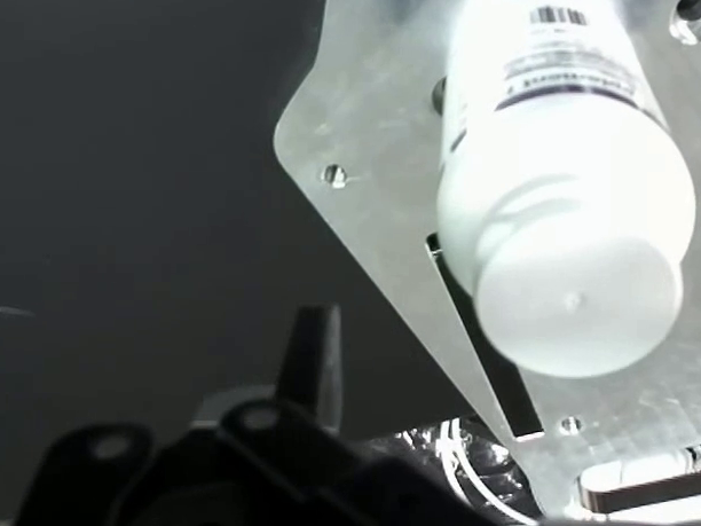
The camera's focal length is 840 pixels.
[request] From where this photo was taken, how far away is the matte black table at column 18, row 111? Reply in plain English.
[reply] Looking through the camera, the matte black table at column 18, row 111 is about 28.7 centimeters away.
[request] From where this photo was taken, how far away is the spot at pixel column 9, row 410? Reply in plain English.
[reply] Looking through the camera, the spot at pixel column 9, row 410 is about 37.3 centimeters away.
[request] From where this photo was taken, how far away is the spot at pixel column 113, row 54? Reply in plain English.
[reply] Looking through the camera, the spot at pixel column 113, row 54 is about 27.0 centimeters away.
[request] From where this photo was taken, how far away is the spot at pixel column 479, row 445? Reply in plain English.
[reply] Looking through the camera, the spot at pixel column 479, row 445 is about 34.5 centimeters away.
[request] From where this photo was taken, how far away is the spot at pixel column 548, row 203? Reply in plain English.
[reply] Looking through the camera, the spot at pixel column 548, row 203 is about 15.0 centimeters away.
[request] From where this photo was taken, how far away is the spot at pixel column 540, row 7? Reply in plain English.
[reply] Looking through the camera, the spot at pixel column 540, row 7 is about 21.2 centimeters away.
